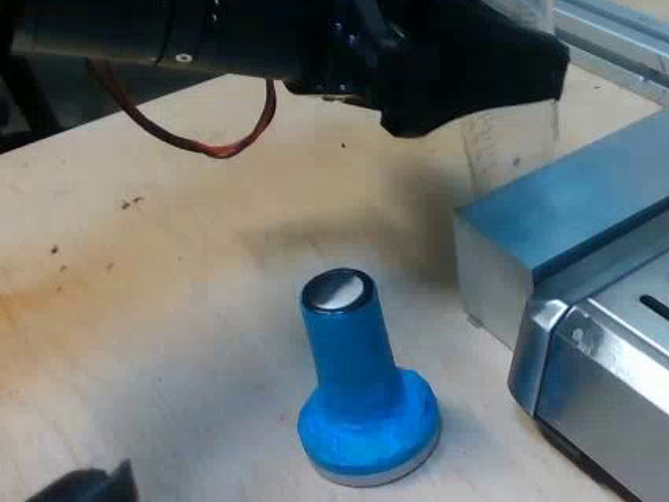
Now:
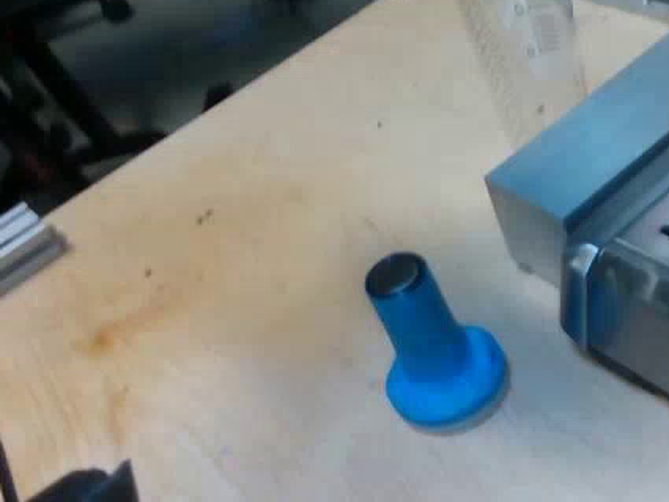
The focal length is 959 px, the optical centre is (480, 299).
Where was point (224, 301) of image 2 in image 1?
[132, 295]
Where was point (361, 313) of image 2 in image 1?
[284, 336]
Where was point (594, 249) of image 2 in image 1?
[562, 306]
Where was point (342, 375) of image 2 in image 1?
[249, 399]
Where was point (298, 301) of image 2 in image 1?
[216, 310]
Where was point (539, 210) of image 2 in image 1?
[505, 257]
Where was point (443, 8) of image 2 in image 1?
hidden
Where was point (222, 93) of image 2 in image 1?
hidden
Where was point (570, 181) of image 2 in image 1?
[545, 232]
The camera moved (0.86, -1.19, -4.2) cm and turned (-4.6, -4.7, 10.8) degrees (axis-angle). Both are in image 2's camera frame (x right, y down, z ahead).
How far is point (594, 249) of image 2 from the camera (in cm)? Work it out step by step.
Same point in image 1: (562, 306)
Lens distortion: small
With the camera's turn undone = (562, 306) rotated by (4.6, 4.7, -10.8) degrees = (635, 206)
Shift in y = 206 - 249 = -43 px
Pixels from centre = 206 - 299 = -93 px
Depth = (focal length × move down - pixels from centre × move ahead) / shift = (959 × (-1.19) - (-93) × (-4.2)) / (-43) = (-1141.21 - 390.6) / (-43) = -1531.81 / (-43) = 35.6 cm
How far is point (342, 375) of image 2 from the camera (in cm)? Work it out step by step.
Same point in image 1: (249, 399)
Lens distortion: small
With the camera's turn undone = (249, 399) rotated by (4.6, 4.7, -10.8) degrees = (347, 354)
Shift in y = 354 - 375 = -21 px
Pixels from centre = 354 - 299 = 55 px
Depth = (focal length × move down - pixels from centre × move ahead) / shift = (959 × (-1.19) - 55 × (-4.2)) / (-21) = (-1141.21 - (-231)) / (-21) = -910.21 / (-21) = 43.3 cm
